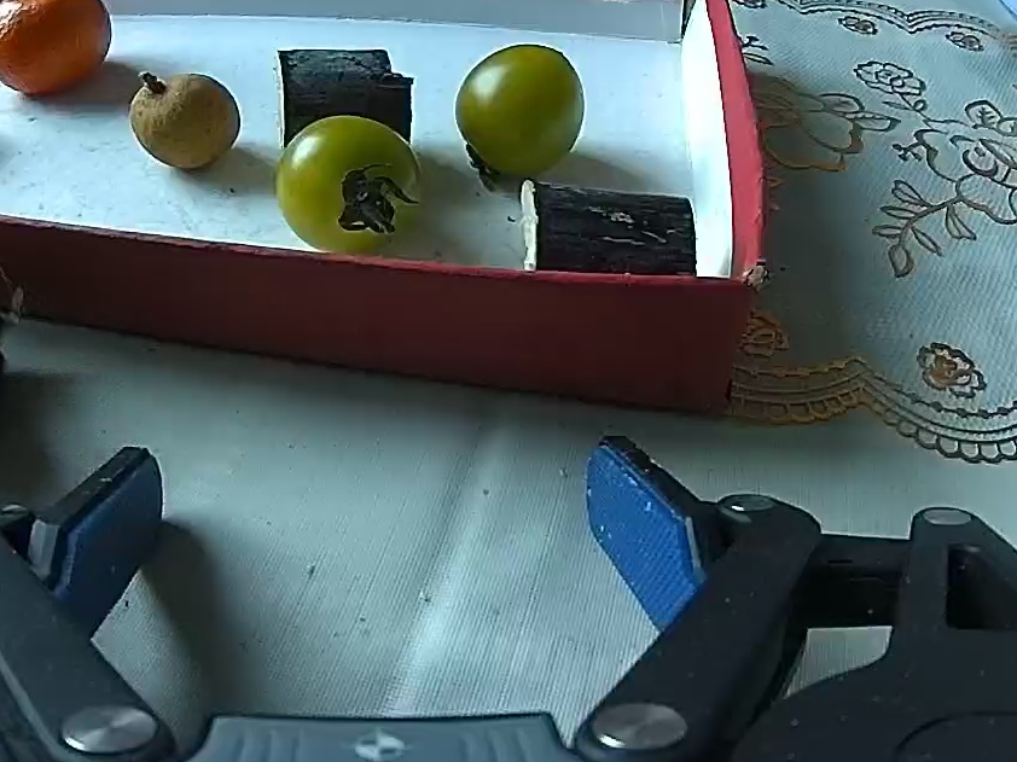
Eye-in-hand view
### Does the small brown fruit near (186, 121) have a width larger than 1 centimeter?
Yes.

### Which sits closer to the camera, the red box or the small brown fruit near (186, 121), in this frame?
The red box.

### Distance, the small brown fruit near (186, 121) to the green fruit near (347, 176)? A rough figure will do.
6 centimeters.

